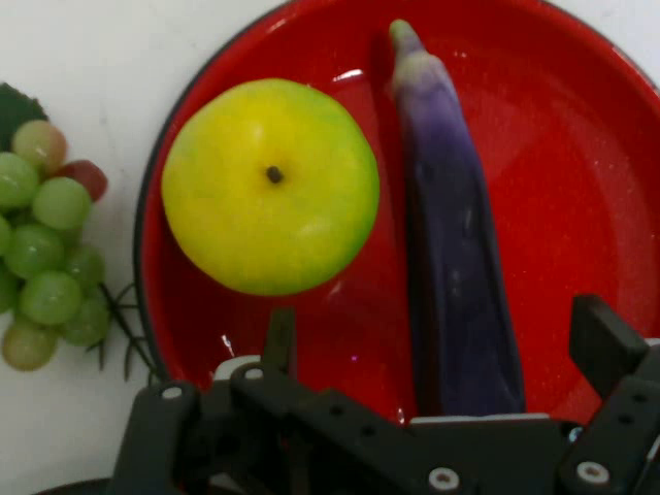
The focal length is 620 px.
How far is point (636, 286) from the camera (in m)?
0.279
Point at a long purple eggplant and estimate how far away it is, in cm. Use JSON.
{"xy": [468, 373], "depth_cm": 23.4}
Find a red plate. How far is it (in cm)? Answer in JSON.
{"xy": [562, 113], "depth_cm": 29.2}
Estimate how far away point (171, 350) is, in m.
0.235
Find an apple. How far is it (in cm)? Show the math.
Position in the image: (271, 188)
Opposite edges: (176, 240), (365, 137)
Span in pixels = √((365 − 176)² + (240 − 137)²) = 215 px
Physical span ≈ 7.9 cm
Distance = focal length × physical span ÷ span in pixels = 620 × 7.9 ÷ 215 = 22.8 cm
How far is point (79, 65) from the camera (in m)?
0.295
